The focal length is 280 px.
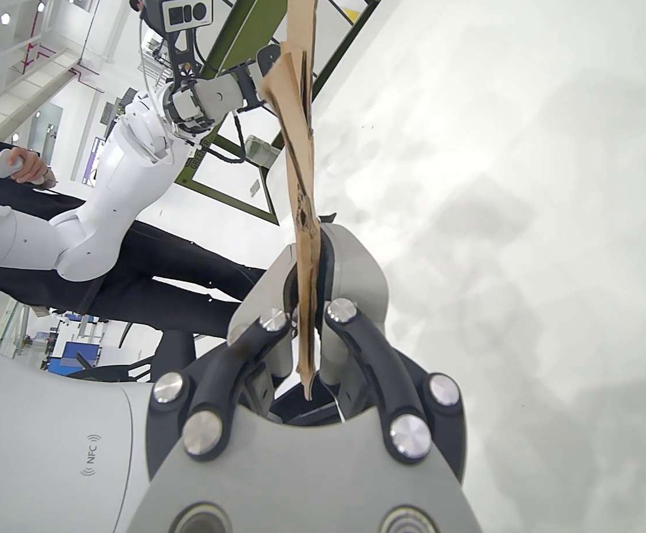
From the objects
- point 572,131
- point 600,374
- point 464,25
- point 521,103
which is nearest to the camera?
point 600,374

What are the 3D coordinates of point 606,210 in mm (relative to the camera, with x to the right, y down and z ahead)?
(213, -41, 198)

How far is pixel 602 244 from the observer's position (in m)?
0.198

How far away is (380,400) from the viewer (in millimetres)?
68

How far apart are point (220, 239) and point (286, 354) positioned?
9.018 feet

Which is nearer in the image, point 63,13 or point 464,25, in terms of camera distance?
point 464,25

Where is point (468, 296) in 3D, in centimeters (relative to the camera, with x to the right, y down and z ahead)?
(13.5, 2.8, 26.6)

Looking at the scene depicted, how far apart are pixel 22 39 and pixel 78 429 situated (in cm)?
690.2

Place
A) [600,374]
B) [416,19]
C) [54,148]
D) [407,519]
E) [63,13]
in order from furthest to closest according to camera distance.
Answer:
[54,148] > [63,13] > [416,19] > [600,374] > [407,519]

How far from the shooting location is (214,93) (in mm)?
290

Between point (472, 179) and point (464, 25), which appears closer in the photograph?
point (472, 179)

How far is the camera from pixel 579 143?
21.6 centimetres

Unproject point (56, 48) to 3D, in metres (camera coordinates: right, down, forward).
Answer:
(-4.557, -3.714, 3.930)

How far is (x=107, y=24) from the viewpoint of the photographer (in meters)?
3.902

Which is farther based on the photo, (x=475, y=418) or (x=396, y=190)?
(x=396, y=190)

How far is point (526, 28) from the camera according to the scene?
25.9 cm

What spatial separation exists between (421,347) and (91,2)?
679.9 cm

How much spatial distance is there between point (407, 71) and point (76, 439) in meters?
0.602

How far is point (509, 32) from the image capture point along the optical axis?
0.893ft

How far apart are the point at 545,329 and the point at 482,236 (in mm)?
95

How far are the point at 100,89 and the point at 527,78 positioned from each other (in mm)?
6654

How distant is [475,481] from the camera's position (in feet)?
0.765

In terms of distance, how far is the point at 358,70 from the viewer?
0.475 meters
